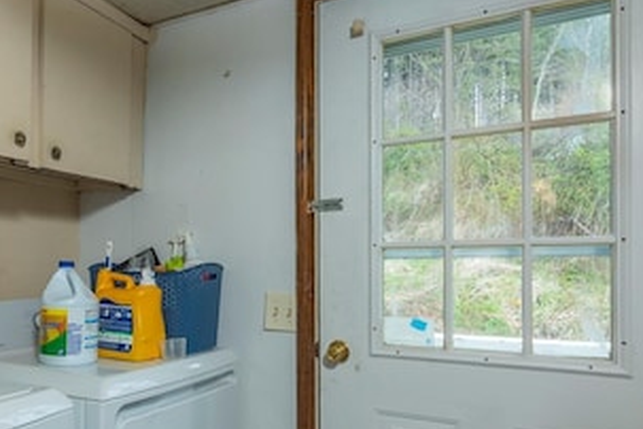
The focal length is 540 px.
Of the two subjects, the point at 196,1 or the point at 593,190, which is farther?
the point at 196,1

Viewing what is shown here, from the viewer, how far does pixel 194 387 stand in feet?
4.88

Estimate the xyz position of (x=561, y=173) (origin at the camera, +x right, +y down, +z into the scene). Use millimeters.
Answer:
(577, -93, 1605)

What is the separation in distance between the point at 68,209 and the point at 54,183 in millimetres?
152

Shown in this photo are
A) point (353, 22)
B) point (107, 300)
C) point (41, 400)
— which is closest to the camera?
point (41, 400)

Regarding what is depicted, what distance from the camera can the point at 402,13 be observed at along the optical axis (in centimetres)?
176

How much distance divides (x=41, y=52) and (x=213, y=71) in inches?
23.9

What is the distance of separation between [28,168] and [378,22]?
1154mm

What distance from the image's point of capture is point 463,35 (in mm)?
1731

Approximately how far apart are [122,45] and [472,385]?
1.57 m

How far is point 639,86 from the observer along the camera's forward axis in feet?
5.12

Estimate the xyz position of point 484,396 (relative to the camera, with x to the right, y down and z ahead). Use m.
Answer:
(0.42, 0.50, 1.58)

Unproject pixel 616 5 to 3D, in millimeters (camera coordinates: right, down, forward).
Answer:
(675, -496, 1605)

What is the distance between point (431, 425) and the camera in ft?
5.30

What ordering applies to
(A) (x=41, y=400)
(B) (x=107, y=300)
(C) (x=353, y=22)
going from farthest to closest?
(C) (x=353, y=22) → (B) (x=107, y=300) → (A) (x=41, y=400)

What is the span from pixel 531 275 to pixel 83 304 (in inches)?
46.7

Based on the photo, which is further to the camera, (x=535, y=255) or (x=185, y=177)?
(x=185, y=177)

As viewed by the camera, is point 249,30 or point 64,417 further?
point 249,30

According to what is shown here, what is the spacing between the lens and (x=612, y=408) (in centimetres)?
151

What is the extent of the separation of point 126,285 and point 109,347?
0.62 feet

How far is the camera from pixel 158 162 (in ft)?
6.37

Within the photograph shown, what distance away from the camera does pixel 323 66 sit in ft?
5.92

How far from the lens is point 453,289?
1.64m
